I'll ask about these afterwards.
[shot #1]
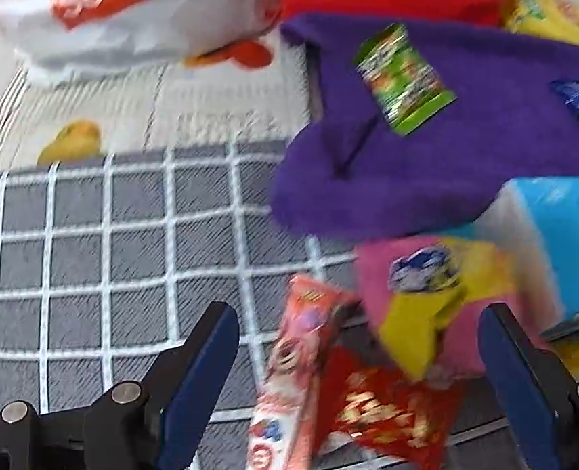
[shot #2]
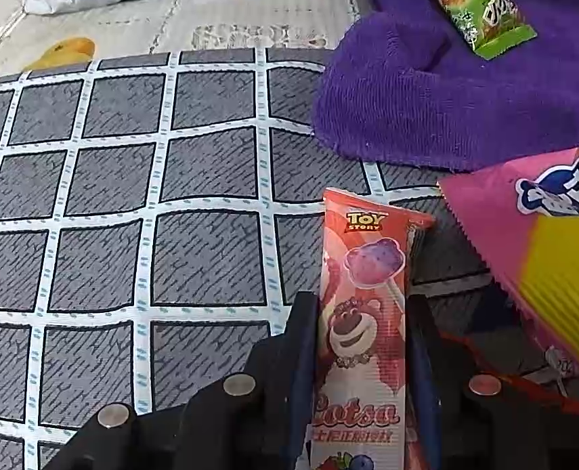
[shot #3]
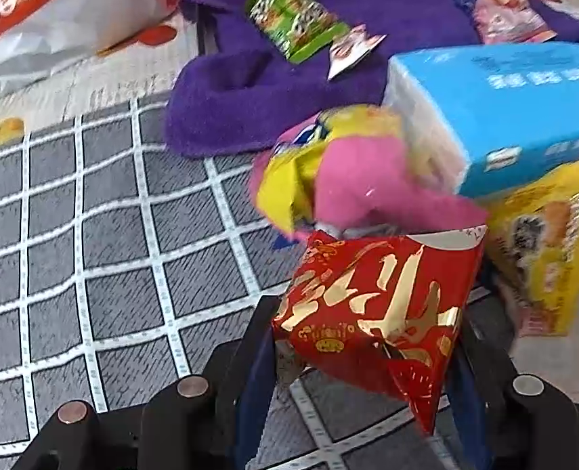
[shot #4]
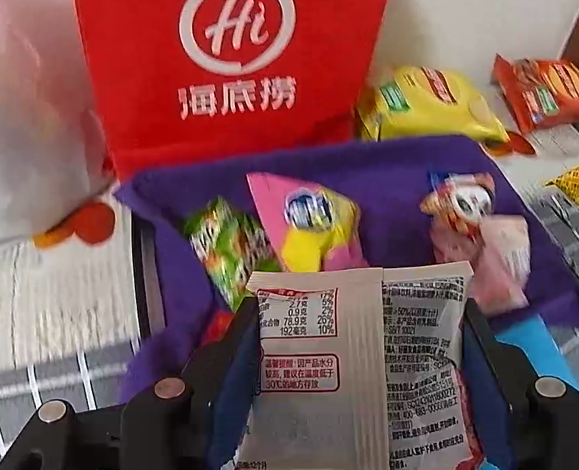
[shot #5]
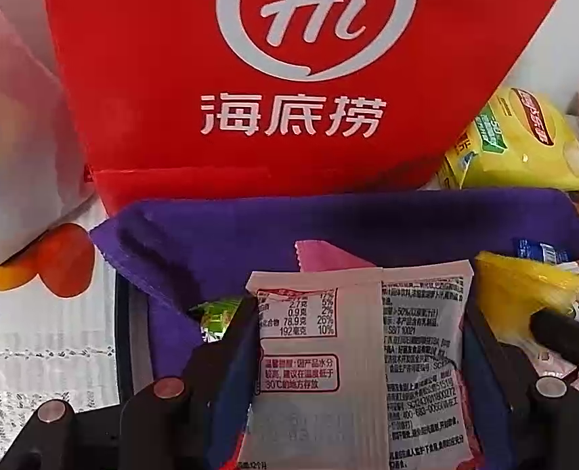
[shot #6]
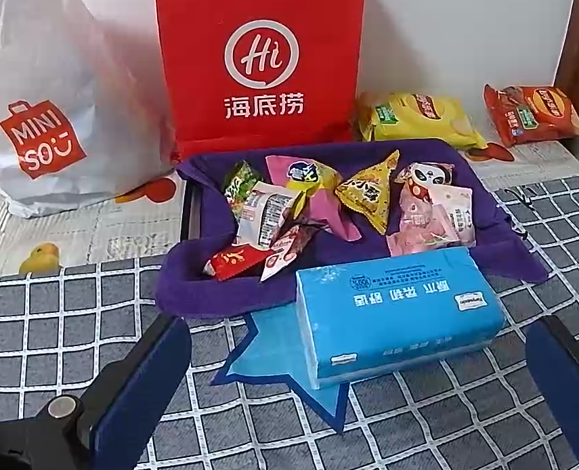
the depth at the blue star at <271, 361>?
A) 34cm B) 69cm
A
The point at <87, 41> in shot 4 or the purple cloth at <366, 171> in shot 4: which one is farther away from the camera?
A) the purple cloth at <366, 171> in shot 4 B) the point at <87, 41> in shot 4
A
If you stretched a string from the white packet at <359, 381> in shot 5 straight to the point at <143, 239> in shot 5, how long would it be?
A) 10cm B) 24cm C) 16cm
C
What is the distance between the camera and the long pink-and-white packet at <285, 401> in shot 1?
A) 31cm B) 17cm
B
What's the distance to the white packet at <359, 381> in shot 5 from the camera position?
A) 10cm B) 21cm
A
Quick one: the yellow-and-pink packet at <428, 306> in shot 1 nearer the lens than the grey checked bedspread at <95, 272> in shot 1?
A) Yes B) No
A
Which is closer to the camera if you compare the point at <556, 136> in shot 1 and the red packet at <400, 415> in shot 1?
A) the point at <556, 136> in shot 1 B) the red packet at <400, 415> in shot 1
B
